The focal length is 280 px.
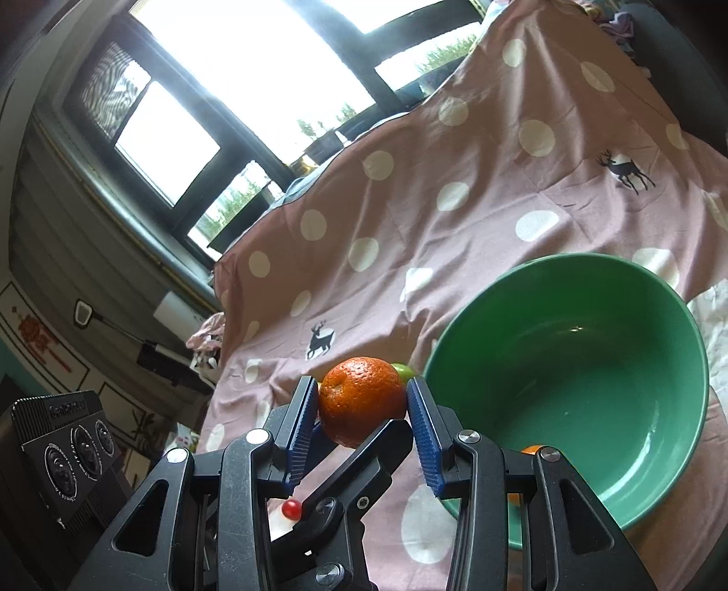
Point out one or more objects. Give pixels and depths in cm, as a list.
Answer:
- big orange (360, 398): 10.7 cm

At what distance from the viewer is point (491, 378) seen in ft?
0.730

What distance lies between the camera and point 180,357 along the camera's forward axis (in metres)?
1.269

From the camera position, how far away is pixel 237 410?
495mm

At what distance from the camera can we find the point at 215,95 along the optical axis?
823mm

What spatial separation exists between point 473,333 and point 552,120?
0.409 m

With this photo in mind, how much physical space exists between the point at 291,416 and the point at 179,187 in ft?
4.999

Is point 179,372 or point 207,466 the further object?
point 179,372

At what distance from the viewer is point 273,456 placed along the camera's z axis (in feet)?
0.238

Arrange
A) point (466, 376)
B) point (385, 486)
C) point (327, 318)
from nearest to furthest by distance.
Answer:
point (385, 486) < point (466, 376) < point (327, 318)

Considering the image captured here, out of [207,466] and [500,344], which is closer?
[207,466]

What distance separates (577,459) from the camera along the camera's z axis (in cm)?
14.0

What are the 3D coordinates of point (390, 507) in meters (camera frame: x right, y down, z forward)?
(0.024, 0.176, 0.208)

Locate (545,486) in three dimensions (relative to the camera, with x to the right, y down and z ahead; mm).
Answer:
(47, 45, 51)

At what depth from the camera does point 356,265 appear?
1.723ft

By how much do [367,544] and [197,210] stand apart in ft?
4.823

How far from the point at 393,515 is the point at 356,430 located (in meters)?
0.164

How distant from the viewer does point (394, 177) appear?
0.506 meters
